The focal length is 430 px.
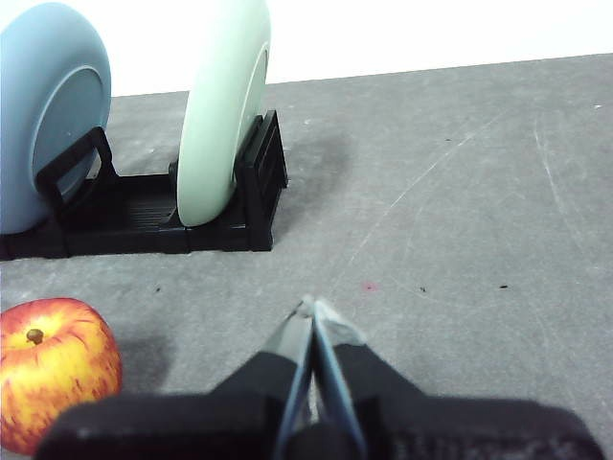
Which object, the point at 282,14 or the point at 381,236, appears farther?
the point at 282,14

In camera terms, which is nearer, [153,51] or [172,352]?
[172,352]

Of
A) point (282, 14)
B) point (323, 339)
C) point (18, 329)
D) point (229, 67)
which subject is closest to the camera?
point (323, 339)

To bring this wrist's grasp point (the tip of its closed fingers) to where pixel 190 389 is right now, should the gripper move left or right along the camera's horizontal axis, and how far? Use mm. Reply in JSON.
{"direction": "left", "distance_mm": 72}

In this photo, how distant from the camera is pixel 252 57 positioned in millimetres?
286

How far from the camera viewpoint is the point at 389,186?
0.42 m

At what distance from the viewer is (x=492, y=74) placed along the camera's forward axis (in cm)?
65.4

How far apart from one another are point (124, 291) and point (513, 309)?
0.28 m

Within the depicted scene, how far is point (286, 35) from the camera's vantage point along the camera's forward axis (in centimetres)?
70.9

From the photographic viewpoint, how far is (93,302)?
0.33m

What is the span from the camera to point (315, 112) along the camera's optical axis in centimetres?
60.7

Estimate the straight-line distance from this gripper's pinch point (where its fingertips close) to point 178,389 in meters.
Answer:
0.16

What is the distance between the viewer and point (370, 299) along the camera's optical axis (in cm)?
29.6

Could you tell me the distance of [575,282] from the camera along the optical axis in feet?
0.94

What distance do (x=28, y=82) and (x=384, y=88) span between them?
488 mm

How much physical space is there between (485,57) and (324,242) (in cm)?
52.3

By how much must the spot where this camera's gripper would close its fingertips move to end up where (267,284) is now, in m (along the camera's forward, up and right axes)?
(0.188, -0.015, -0.035)

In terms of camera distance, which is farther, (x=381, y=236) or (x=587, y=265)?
(x=381, y=236)

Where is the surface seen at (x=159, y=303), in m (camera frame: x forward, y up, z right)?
(0.317, -0.055, -0.113)

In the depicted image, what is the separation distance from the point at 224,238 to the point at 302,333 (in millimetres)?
261

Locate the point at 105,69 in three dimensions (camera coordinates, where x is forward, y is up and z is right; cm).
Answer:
(39.8, 14.6, -19.1)

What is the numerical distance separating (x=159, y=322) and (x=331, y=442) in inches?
9.57

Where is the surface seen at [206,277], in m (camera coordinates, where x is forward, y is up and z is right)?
(0.335, -0.038, -0.084)

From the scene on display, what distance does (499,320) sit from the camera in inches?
10.58

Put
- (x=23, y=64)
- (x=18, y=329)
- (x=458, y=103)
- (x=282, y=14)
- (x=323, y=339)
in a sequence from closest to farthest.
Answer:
(x=323, y=339) → (x=18, y=329) → (x=23, y=64) → (x=458, y=103) → (x=282, y=14)

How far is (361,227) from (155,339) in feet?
0.59

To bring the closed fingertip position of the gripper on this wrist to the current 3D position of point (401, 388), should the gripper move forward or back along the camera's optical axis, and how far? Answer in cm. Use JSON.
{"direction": "back", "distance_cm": 5.2}
